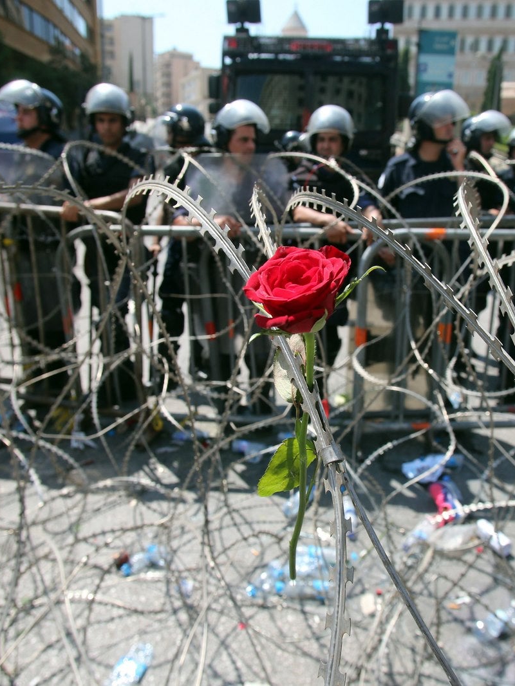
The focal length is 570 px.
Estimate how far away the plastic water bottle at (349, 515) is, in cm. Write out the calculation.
Opposite edges: (347, 490), (352, 540)
Real size ≈ 25.5 cm
Size in pixels = √((352 - 347)² + (540 - 490)²) = 50 px
Distance from the camera = focal length × real size / size in pixels = 570 × 25.5 / 50 = 290.7 cm
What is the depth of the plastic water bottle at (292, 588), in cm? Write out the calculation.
Opposite edges: (246, 586), (329, 591)
Real size ≈ 35.1 cm
Size in pixels = √((329 - 246)² + (591 - 586)²) = 83 px
Distance from the camera = focal length × real size / size in pixels = 570 × 35.1 / 83 = 241.0 cm
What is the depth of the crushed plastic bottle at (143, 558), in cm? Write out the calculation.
Opposite edges: (120, 566), (166, 556)
Real size ≈ 21.4 cm
Size in pixels = √((166 - 120)² + (566 - 556)²) = 47 px
Distance from the camera = focal length × real size / size in pixels = 570 × 21.4 / 47 = 259.5 cm
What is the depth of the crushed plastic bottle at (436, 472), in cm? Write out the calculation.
Opposite edges: (406, 476), (463, 456)
Real size ≈ 35.9 cm
Size in pixels = √((463 - 406)² + (476 - 456)²) = 60 px
Distance from the camera = focal length × real size / size in pixels = 570 × 35.9 / 60 = 341.1 cm
